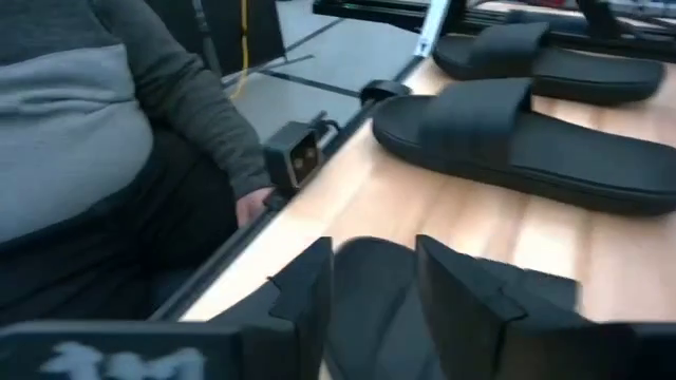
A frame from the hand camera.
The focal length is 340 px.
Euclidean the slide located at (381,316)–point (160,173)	52cm.
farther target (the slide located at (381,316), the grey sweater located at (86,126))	The grey sweater.
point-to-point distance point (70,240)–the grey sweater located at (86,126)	17cm.
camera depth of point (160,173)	59cm.
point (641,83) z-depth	35cm.
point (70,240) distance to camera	48cm.
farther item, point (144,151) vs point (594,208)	Point (144,151).
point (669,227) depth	25cm.
